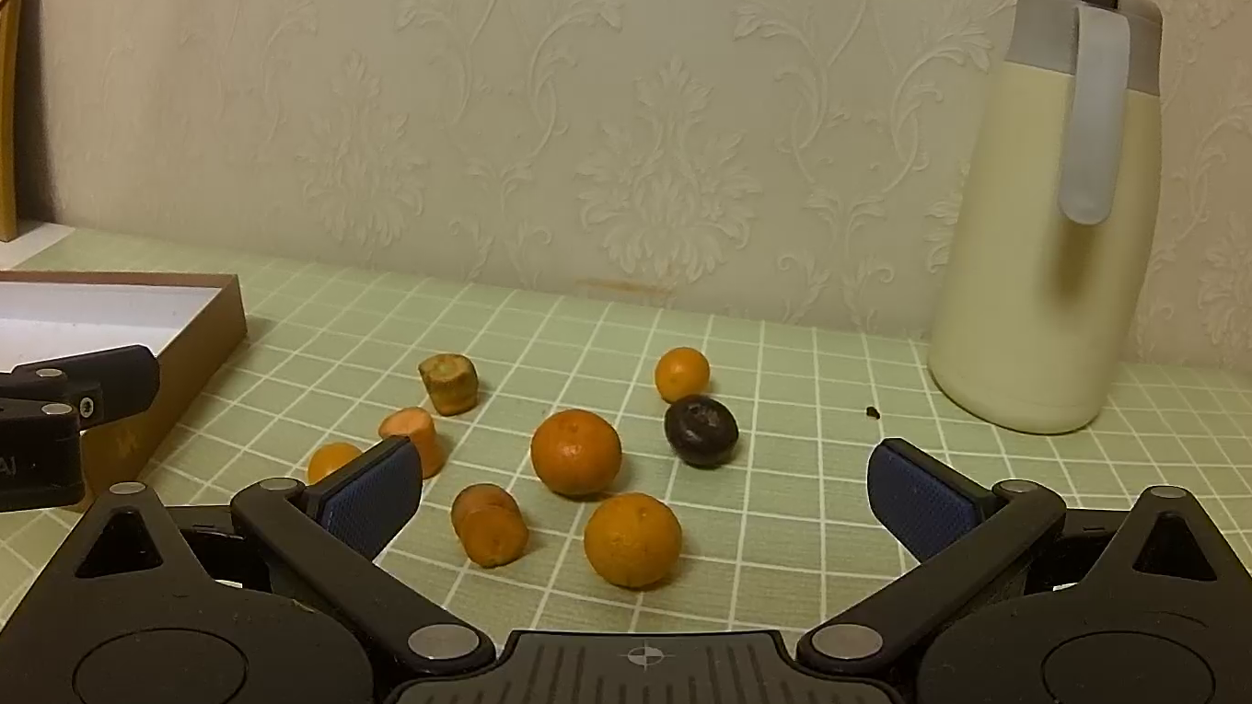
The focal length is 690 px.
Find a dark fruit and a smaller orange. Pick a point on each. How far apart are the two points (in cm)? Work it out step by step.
Dark fruit: pixel (700, 424), depth: about 35.2 cm
Smaller orange: pixel (684, 371), depth: about 40.1 cm
Difference in the image plane: about 2.2 cm
Depth difference = 40.1 - 35.2 = 4.9 cm
Distance = sqrt(difference in the image plane^2 + depth difference^2) = sqrt(2.2^2 + 4.9^2) = 5.4 cm
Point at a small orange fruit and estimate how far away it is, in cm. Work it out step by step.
Pixel: (633, 533)
Opposite edges: (591, 515), (673, 565)
Size in the image = sqrt((673 - 591)^2 + (565 - 515)^2) = 96 px
True size: about 4.0 cm
Distance = focal length * true size / size in the image = 690 * 4.0 / 96 = 28.8 cm
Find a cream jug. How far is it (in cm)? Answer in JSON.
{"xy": [1052, 237], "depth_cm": 33.9}
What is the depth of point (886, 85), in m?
0.465
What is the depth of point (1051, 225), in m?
0.338
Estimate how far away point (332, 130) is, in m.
0.557
